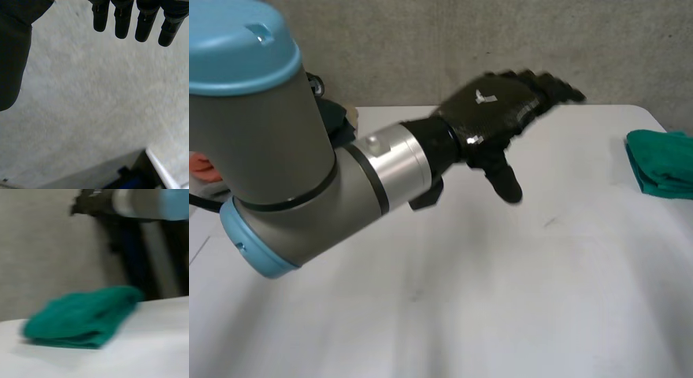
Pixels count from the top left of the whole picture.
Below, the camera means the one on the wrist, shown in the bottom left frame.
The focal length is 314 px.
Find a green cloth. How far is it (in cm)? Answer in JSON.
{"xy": [81, 319], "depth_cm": 57.5}
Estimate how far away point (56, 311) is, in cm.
67.2
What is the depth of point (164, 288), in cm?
171.0
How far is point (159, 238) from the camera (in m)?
1.646
